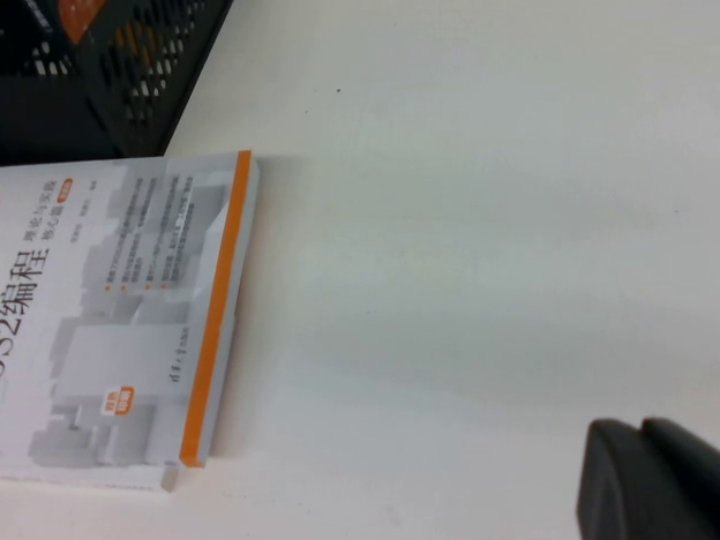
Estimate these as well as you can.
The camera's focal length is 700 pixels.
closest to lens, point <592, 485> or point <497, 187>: Point <592, 485>.
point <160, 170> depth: 0.407 m.
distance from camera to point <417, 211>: 0.398 m.
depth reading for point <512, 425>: 0.319 m.
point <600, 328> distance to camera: 0.340 m.
